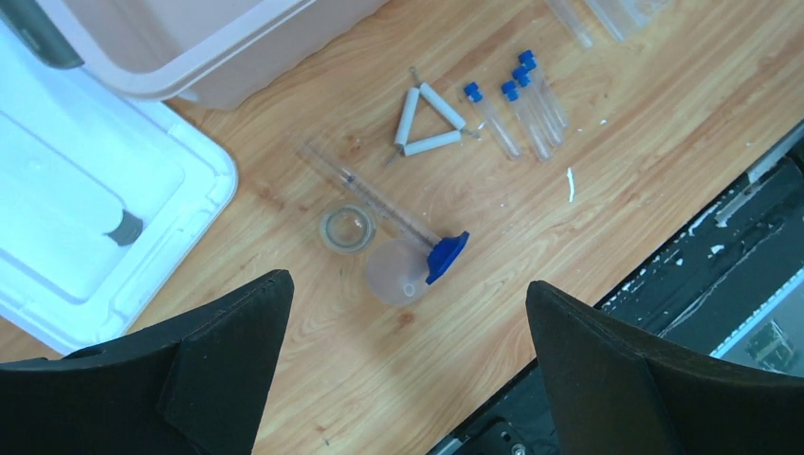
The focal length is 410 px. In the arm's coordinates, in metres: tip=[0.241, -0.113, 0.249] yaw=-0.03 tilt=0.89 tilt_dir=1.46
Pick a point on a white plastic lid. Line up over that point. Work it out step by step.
White plastic lid: at (118, 180)
Where the gripper would land: (385, 255)
Error right in the image: about -0.235 m
Error up in the image: about 0.063 m
Image right, in the arm's axes = (cos(yaw), sin(yaw)) = (cos(-0.03), sin(-0.03)) = (1.000, -0.030)
Image up, in the arm's axes = (-sin(yaw), cos(yaw)) = (0.030, 1.000)
Move = error right * image right + error up * image up = -0.235 * (1.000, -0.030) + 0.063 * (0.030, 1.000) = (-0.233, 0.070) m
New position = tip + move = (0.241, -0.113) + (-0.233, 0.070) = (0.008, -0.043) m
Distance to move = sqrt((-0.233)^2 + 0.070^2) = 0.243 m
Lined up to begin with (within 0.02 m)? 0.243 >= 0.02, so no
